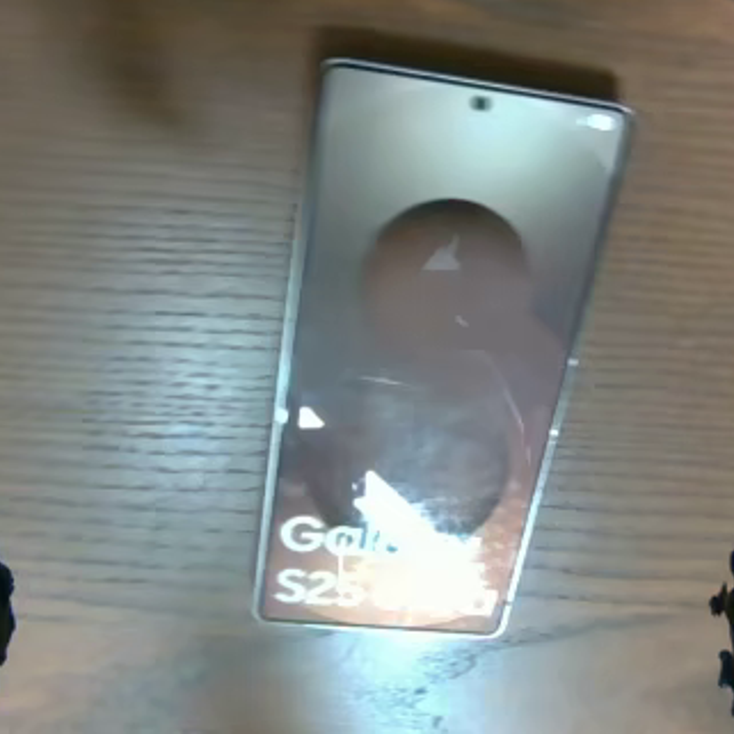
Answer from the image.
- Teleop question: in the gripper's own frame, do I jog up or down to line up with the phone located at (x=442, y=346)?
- down
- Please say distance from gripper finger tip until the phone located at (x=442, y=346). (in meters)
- 0.110 meters
